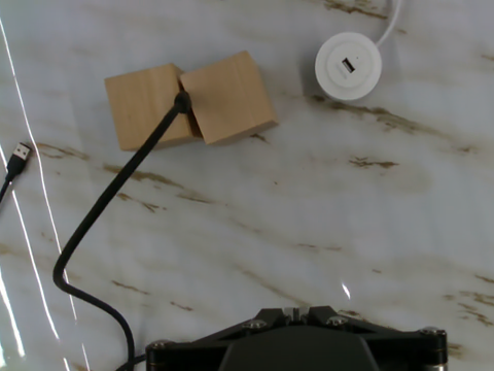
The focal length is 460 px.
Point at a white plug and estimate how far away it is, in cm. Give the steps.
Position in the image: (349, 60)
Edge pixels: (348, 32), (348, 100)
Apparent size = 100 - 32 = 68 px
True size ≈ 5.9 cm
Distance = focal length * true size / apparent size = 460 * 5.9 / 68 = 39.9 cm
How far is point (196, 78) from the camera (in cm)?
38.3
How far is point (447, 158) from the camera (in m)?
0.44
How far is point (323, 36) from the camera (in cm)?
43.3
